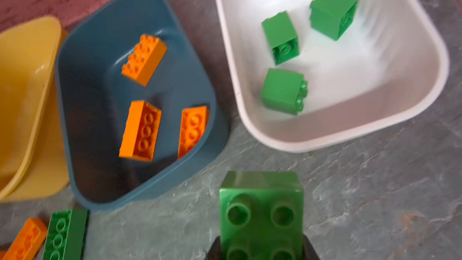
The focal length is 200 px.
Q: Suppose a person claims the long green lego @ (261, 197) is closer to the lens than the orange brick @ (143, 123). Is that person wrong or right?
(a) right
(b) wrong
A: a
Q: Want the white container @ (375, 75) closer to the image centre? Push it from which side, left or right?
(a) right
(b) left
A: a
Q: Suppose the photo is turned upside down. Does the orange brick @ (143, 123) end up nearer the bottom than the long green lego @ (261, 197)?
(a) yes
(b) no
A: a
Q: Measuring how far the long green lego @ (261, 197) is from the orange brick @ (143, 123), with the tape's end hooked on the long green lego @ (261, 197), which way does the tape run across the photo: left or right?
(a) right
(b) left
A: b
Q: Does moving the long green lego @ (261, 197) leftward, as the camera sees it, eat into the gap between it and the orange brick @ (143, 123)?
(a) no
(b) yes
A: b
